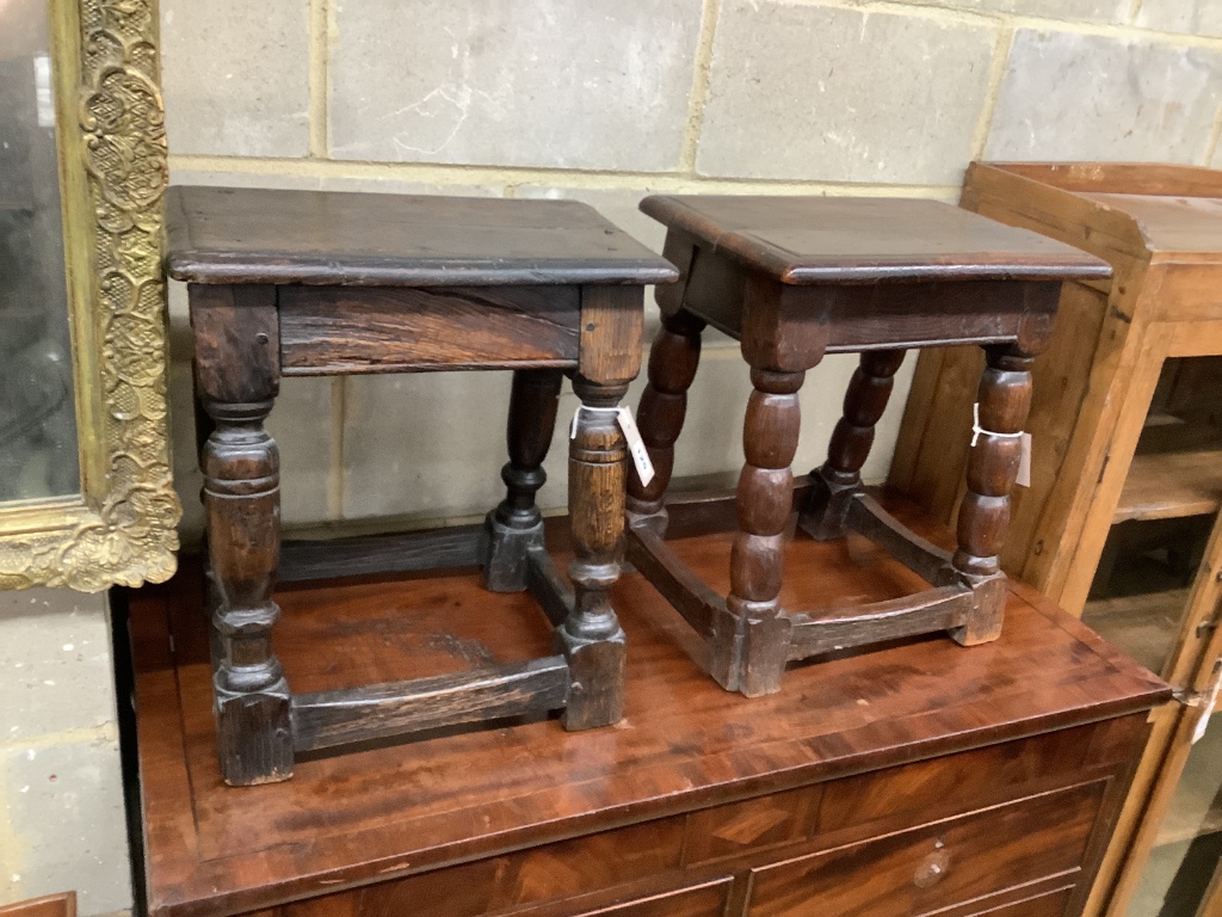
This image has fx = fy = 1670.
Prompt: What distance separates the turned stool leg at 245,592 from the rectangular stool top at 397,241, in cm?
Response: 34.4 cm

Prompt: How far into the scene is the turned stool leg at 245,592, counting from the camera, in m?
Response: 1.501 m

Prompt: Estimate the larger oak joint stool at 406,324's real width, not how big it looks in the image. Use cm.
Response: 49.1 cm

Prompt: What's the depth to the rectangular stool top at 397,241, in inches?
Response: 58.9 in

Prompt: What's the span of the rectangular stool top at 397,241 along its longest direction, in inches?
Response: 18.1 in

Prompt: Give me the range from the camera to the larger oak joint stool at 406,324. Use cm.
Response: 146.1 cm

